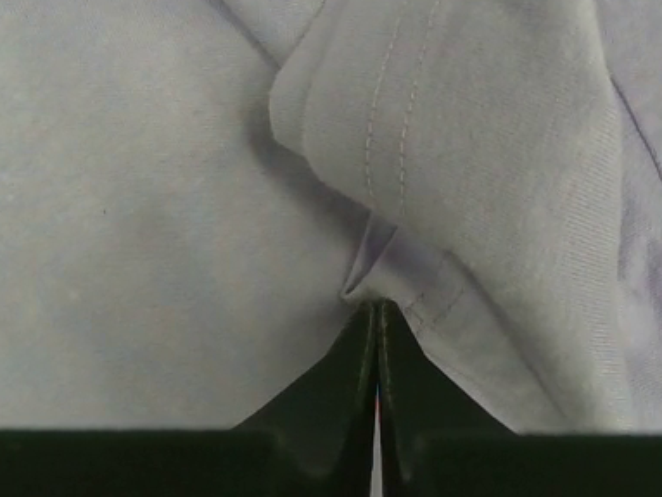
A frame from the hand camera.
Let me know whether pixel (531,185) is farther from the camera than 7.2 inches. (yes/no) Answer: No
Which of pixel (652,64) and pixel (607,175) is the camera farther from? Tell me briefly. Answer: Comparing pixel (607,175) and pixel (652,64), the more distant object is pixel (652,64).
Okay, pixel (458,444) versus pixel (2,7): which one's closer to the camera? Tell me briefly. Answer: Out of pixel (458,444) and pixel (2,7), closest to the camera is pixel (458,444).
What distance separates pixel (458,444) from pixel (607,175)? Tell me briefly. Answer: As the crow flies, pixel (458,444) to pixel (607,175) is 3.5 inches.
